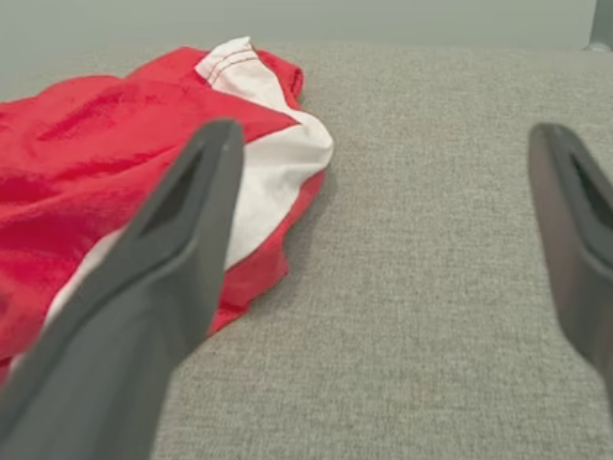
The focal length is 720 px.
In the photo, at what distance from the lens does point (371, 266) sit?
0.291m

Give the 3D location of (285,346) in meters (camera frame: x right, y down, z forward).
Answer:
(-0.007, 0.041, 0.265)

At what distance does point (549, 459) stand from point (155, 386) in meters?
0.180

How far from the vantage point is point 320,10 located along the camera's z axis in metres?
0.757

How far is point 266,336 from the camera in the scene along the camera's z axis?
26.8 centimetres

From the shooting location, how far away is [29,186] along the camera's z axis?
0.277 m

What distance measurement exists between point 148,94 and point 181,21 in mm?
506

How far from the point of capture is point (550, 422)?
23.5 cm

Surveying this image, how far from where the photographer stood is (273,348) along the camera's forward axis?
0.264 meters

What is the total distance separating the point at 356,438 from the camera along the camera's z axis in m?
0.237

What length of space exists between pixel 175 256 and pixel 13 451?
0.085ft

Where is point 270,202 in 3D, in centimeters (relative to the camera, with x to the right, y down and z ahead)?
(-1.3, -1.0, 26.3)

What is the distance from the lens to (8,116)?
30.1cm

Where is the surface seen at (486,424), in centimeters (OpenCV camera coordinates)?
(5.8, 6.1, 23.7)

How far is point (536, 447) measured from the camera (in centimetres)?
23.0
